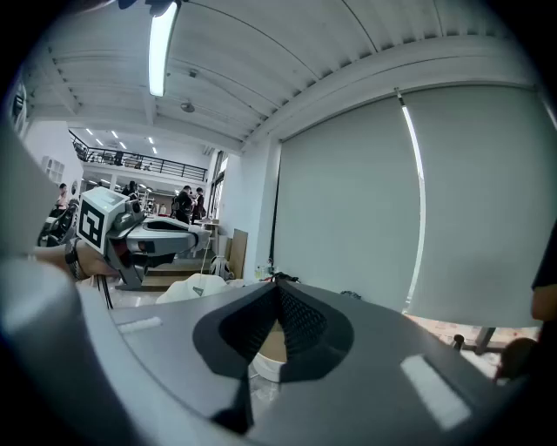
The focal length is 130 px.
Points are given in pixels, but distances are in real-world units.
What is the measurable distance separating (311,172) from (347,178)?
490 mm

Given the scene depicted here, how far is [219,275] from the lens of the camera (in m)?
2.064

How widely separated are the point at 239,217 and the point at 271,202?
818 mm

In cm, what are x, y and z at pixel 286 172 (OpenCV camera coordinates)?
(11.8, -69.7, 190.1)

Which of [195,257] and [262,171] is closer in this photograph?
[262,171]

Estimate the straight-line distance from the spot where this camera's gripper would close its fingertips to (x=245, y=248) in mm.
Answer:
2155

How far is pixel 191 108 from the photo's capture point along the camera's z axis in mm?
1169

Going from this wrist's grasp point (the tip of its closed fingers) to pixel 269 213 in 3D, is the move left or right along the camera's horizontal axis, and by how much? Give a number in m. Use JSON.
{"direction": "left", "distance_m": 0.138}

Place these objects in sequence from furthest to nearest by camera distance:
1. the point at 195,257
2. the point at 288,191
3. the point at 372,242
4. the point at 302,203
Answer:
the point at 195,257, the point at 288,191, the point at 302,203, the point at 372,242

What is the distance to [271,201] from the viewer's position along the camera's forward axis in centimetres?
200.5

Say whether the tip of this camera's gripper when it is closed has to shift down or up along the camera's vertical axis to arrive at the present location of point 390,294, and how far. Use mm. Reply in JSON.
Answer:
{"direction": "down", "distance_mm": 524}

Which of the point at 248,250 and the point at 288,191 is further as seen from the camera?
the point at 248,250

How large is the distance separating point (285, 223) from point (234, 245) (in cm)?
126.4

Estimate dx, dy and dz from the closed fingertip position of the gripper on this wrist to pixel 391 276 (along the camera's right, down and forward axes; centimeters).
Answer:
(86.2, 38.1, 67.0)

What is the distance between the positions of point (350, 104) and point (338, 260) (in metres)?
1.661

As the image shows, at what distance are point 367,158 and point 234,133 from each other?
8.062 ft

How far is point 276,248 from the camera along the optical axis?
6.283ft

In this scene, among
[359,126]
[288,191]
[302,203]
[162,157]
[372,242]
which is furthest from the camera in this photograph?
[162,157]

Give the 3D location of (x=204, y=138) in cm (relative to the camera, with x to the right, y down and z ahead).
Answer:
(-142.3, -157.0, 210.5)

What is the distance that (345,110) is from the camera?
114.2 centimetres

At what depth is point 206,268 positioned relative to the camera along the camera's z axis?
7.082ft

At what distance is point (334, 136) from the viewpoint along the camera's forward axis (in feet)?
4.225

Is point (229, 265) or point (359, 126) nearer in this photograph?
point (359, 126)

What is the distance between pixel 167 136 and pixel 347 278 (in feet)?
11.464

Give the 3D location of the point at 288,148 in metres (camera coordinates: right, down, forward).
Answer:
(0.152, -1.120, 1.926)

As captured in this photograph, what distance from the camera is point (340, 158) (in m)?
1.224

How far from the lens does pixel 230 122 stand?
198.6cm
